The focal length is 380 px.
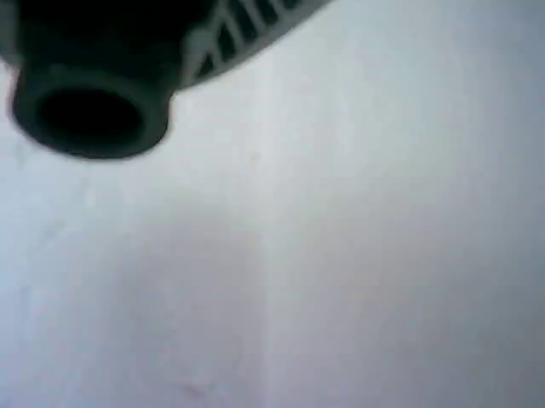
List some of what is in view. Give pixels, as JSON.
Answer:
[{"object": "black sleeve", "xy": [89, 111]}]

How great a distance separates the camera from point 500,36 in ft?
0.55

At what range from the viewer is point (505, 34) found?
6.57 inches
